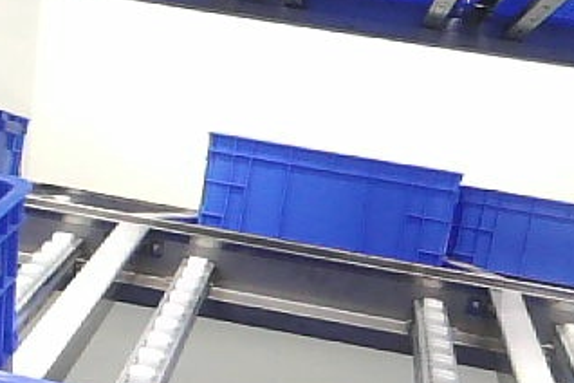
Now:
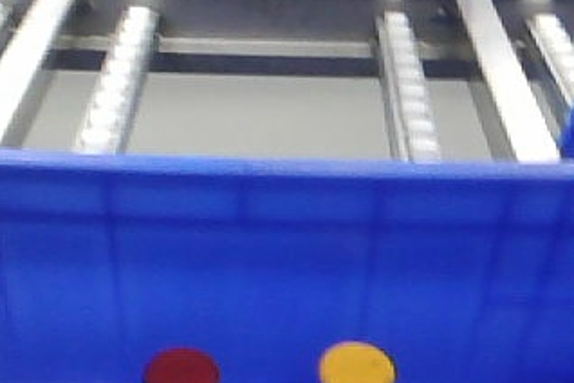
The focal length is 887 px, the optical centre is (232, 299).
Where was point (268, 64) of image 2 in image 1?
[308, 325]
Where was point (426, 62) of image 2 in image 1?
[459, 348]
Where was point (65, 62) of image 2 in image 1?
[123, 295]
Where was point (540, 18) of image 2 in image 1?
[570, 327]
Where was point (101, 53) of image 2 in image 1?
[157, 292]
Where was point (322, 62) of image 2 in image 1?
[359, 332]
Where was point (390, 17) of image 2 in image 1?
[428, 302]
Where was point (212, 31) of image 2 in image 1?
[260, 288]
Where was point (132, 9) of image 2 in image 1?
[191, 258]
